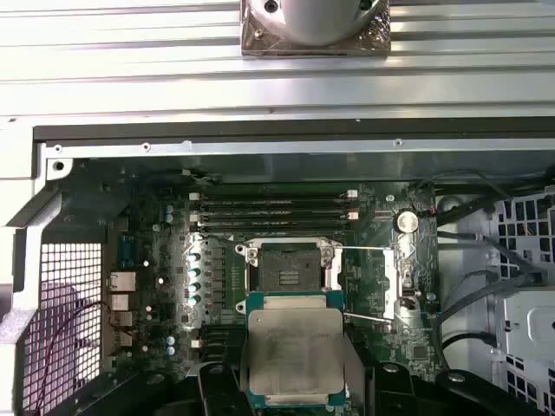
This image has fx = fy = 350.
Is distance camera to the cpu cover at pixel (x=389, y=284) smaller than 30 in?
Yep
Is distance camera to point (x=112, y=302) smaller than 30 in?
Yep
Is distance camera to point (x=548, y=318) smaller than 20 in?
Yep
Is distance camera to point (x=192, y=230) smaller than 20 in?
Yep
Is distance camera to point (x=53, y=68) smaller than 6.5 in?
Nope
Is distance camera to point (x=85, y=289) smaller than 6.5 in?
Nope
